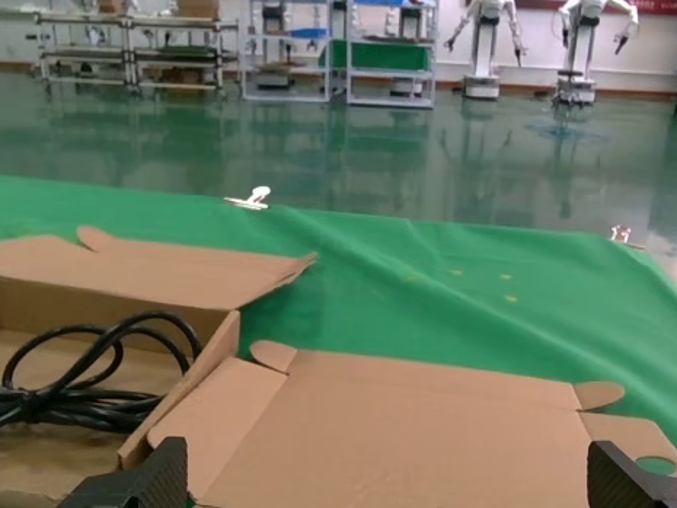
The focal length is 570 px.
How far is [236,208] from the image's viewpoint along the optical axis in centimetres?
87.5

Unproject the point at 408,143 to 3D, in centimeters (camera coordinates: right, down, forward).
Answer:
(50.9, -80.5, 409.2)

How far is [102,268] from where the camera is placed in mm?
615

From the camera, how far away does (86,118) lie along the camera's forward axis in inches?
179.42

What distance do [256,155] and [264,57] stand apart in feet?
6.647

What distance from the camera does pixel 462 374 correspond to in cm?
49.5

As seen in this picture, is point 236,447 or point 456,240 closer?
point 236,447

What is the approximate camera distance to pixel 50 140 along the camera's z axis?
155.83 inches

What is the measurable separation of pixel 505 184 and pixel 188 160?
1.996 meters

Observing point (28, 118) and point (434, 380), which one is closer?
point (434, 380)

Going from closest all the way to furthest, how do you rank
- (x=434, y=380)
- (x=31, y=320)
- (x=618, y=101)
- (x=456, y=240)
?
(x=434, y=380) → (x=31, y=320) → (x=456, y=240) → (x=618, y=101)

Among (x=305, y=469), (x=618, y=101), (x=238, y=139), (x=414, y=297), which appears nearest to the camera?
(x=305, y=469)

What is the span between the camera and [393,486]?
1.174ft

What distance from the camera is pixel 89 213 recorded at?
0.842 m

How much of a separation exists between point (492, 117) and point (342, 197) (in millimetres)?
2327

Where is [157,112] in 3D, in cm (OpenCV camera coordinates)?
(-151.3, -118.9, 480.7)

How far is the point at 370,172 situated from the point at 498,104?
2342 mm

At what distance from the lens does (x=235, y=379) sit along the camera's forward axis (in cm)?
44.5

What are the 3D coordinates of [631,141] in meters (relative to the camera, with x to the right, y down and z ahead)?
(2.290, -0.875, 4.285)

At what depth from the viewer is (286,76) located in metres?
5.375

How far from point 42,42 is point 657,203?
18.763 ft

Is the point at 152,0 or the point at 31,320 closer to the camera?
the point at 31,320

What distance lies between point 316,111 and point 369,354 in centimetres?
468.8
